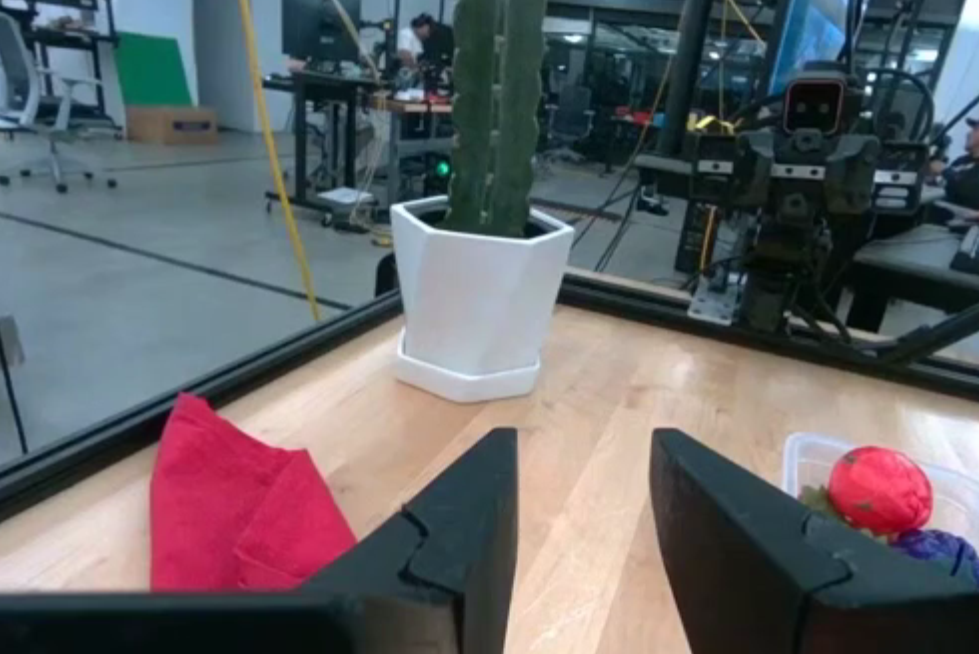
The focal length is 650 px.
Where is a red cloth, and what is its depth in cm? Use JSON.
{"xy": [248, 521], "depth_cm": 33.1}
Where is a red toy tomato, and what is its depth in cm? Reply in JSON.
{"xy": [878, 485], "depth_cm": 36.4}
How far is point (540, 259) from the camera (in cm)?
49.1
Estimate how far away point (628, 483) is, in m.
0.43
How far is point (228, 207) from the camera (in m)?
4.59
